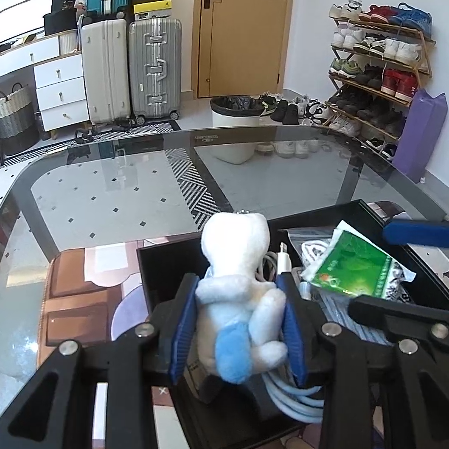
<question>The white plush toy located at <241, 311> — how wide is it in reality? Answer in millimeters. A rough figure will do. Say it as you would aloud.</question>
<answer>Thirty-six millimetres</answer>
